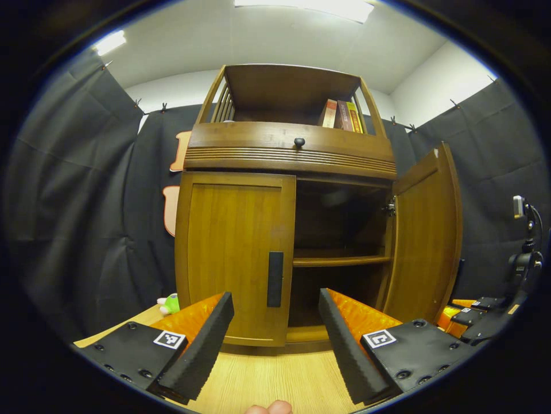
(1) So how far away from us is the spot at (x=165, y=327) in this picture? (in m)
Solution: approx. 0.071 meters
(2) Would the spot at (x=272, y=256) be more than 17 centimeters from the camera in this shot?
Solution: yep
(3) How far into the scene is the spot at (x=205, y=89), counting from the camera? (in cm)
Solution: approx. 108.3 centimeters
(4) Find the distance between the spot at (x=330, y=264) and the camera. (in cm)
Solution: approx. 38.6 centimeters
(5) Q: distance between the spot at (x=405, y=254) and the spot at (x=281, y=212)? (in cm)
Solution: approx. 31.5 centimeters
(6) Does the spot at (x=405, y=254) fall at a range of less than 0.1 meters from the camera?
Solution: nope
